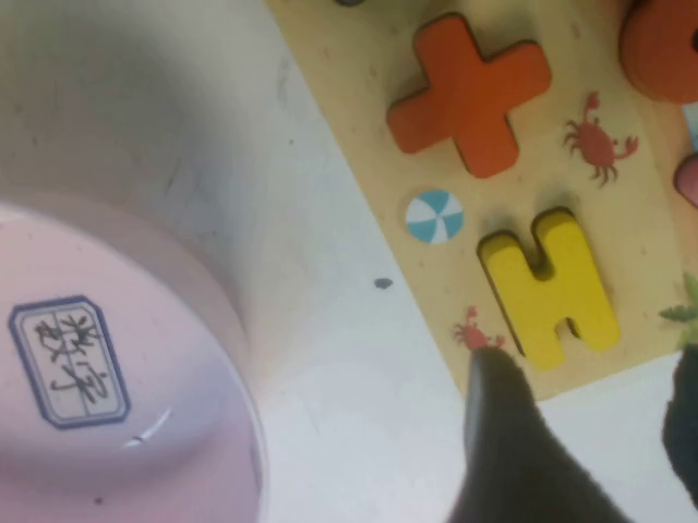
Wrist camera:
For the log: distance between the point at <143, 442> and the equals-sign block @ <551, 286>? My estimate is 11.9 centimetres.
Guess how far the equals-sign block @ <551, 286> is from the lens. Looks like 15.9 centimetres.
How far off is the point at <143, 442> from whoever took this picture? Roughly 18.8 centimetres from the viewpoint.
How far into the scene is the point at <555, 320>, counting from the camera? 16.2 centimetres, roughly.
